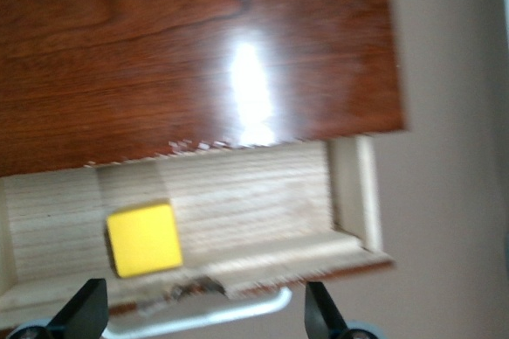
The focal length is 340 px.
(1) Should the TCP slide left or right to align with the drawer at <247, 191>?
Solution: Right.
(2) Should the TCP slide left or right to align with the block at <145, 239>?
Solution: Left.
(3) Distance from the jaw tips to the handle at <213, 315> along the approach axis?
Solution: Roughly 11.5 cm.
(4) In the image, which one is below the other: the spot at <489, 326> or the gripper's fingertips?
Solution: The spot at <489, 326>.
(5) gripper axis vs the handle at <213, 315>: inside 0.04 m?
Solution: No.
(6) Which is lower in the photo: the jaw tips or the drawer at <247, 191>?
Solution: The jaw tips.
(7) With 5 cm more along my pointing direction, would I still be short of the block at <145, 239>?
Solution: Yes.
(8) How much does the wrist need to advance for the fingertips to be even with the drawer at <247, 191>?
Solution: Roughly 15.8 cm.
